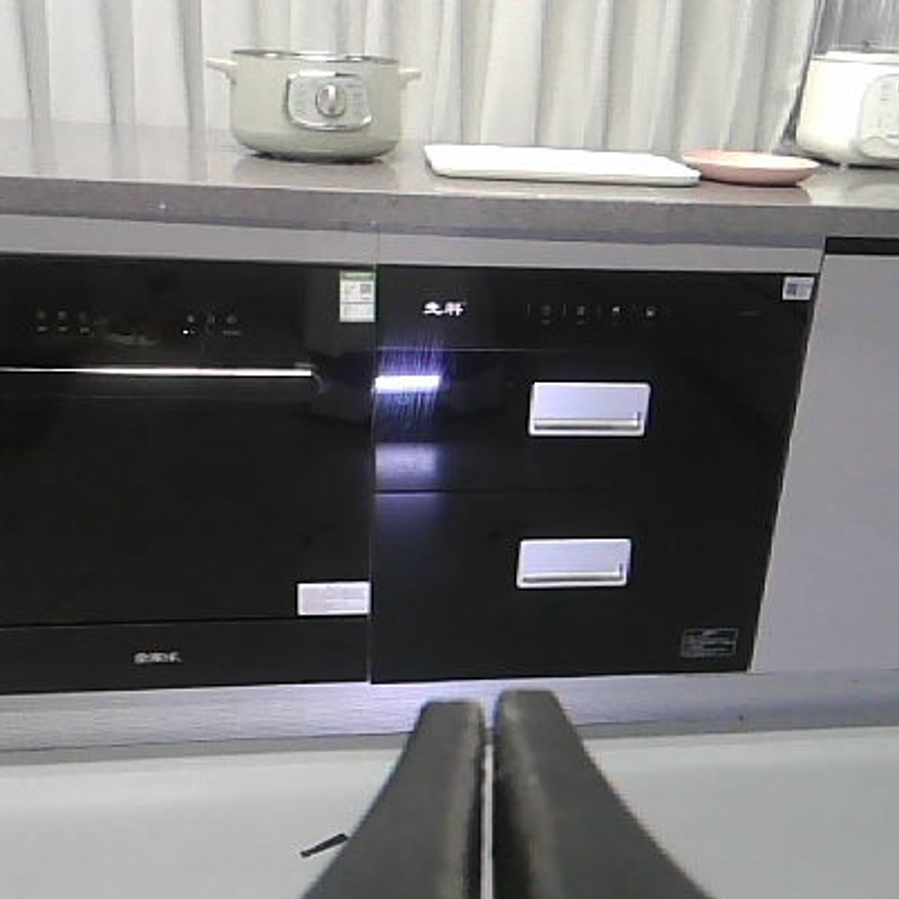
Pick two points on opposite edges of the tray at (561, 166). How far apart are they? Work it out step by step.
True span: about 38.4 cm
Edges: (425, 159), (697, 173)
Span in the image = sqrt((697 - 425)^2 + (173 - 159)^2) = 272 px
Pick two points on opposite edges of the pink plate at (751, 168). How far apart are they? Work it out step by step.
True span: about 18.1 cm
Edges: (684, 161), (811, 175)
Span in the image = sqrt((811 - 684)^2 + (175 - 161)^2) = 128 px
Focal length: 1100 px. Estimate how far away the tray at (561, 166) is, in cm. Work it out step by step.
Depth = focal length * true span / span in the image = 1100 * 38.4 / 272 = 155.3 cm
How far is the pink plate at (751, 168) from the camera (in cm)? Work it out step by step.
Depth = focal length * true span / span in the image = 1100 * 18.1 / 128 = 155.5 cm
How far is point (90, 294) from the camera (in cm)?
132.9
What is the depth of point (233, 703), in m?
1.622
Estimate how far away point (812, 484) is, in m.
1.607
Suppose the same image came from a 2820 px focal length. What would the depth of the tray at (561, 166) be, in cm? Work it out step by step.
Depth = focal length * true span / span in the image = 2820 * 38.4 / 272 = 398.1 cm
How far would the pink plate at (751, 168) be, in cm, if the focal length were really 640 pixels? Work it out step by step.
Depth = focal length * true span / span in the image = 640 * 18.1 / 128 = 90.5 cm
